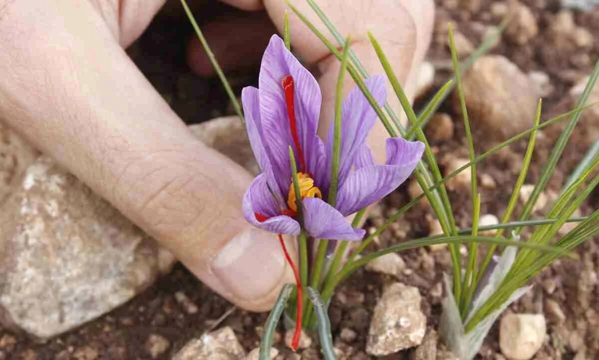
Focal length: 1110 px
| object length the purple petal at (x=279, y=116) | 3.5 cm |
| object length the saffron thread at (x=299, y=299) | 3.0 cm |
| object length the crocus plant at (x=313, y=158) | 7.0 cm |
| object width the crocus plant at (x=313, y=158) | 4.0 cm |
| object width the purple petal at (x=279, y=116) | 1.4 cm |
